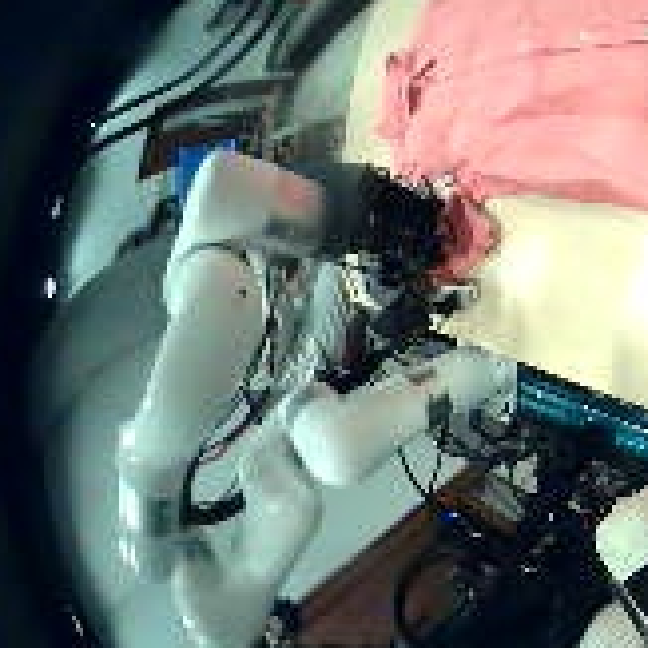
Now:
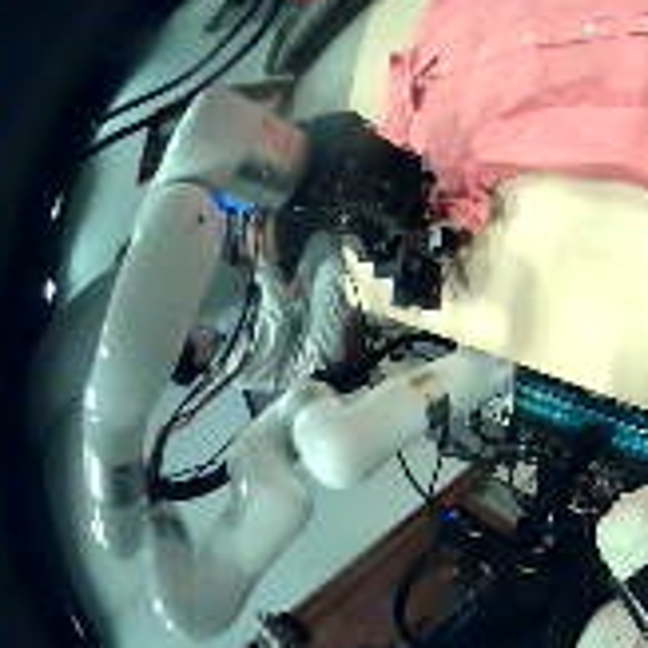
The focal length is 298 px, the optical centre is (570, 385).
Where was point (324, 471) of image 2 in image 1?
[324, 471]
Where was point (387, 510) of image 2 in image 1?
[387, 508]
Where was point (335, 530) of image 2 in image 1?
[336, 528]
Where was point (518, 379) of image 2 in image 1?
[520, 377]
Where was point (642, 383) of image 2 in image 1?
[642, 384]
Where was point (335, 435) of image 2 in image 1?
[337, 435]
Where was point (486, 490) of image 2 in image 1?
[487, 488]
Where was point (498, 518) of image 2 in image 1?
[499, 517]
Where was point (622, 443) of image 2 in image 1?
[625, 442]
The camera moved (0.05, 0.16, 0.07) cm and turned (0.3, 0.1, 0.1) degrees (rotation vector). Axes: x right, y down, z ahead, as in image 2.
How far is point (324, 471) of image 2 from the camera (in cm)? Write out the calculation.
Match in image 1: (324, 471)
Lens distortion: too large to triangulate
Depth by eye ≈ 26.5 cm
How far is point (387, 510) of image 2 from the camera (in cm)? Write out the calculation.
Match in image 1: (387, 508)
Lens distortion: too large to triangulate
Depth by eye ≈ 138.0 cm
